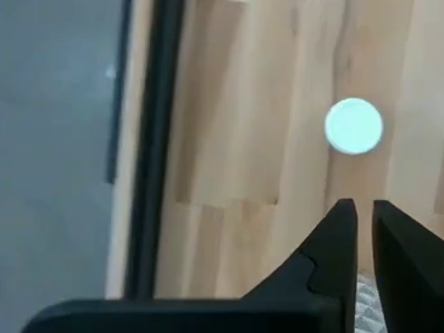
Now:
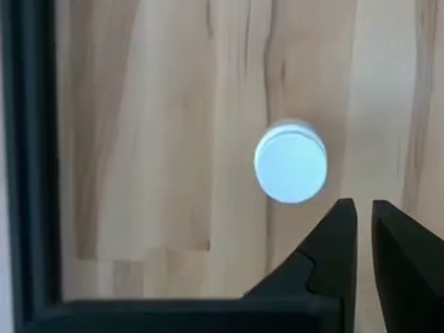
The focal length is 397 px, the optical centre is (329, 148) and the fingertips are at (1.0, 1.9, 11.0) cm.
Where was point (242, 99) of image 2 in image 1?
[315, 83]
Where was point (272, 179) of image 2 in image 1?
[340, 133]
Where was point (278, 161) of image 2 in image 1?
[346, 119]
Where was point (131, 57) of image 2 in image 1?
[234, 47]
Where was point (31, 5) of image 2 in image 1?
[171, 4]
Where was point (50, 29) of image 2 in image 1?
[180, 23]
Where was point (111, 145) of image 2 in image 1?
[212, 112]
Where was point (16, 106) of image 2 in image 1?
[151, 77]
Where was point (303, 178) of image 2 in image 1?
[364, 134]
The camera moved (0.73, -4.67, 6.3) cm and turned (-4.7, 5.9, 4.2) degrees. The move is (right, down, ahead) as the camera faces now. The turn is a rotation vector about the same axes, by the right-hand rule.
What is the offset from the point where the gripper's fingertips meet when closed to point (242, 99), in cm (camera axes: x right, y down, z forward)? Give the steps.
Match in image 1: (315, 83)
Lens distortion: small
Corrected for the turn = (315, 83) rotated by (4.7, -5.9, -4.2) degrees = (267, 51)
Parallax in y = 51 − 99 = -48 px
Pixels from centre = 51 − 148 = -97 px
Depth = (focal length × move down − pixels from centre × move ahead) / parallax = (397 × (-4.67) − (-97) × 6.3) / (-48) = (-1853.99 − (-611.1)) / (-48) = -1242.89 / (-48) = 25.9 cm
Right of the camera = (x − centre x) × depth / focal length = (242 − 329) × 25.9 / 397 = -5.7 cm
Down from the camera = (y − centre y) × depth / focal length = (99 − 148) × 25.9 / 397 = -3.2 cm
From the fingertips = (right, down, depth) − fingertips = (-5.7, -3.2, 25.9) − (1.0, 1.9, 11.0) = (-6.7, -5.1, 14.9) cm
Between the fingers? no
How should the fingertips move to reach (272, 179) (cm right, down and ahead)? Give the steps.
Match in image 1: (340, 133)
Lens distortion: small
Corrected for the turn = (340, 133) rotated by (4.7, -5.9, -4.2) degrees = (297, 101)
Parallax in y = 101 − 179 = -78 px
Pixels from centre = 101 − 148 = -47 px
Depth = (focal length × move down − pixels from centre × move ahead) / parallax = (397 × (-4.67) − (-47) × 6.3) / (-78) = (-1853.99 − (-296.1)) / (-78) = -1557.89 / (-78) = 20.0 cm
Right of the camera = (x − centre x) × depth / focal length = (272 − 329) × 20.0 / 397 = -2.9 cm
Down from the camera = (y − centre y) × depth / focal length = (179 − 148) × 20.0 / 397 = 1.6 cm
From the fingertips = (right, down, depth) − fingertips = (-2.9, 1.6, 20.0) − (1.0, 1.9, 11.0) = (-3.9, -0.3, 9.0) cm
Between the fingers? no
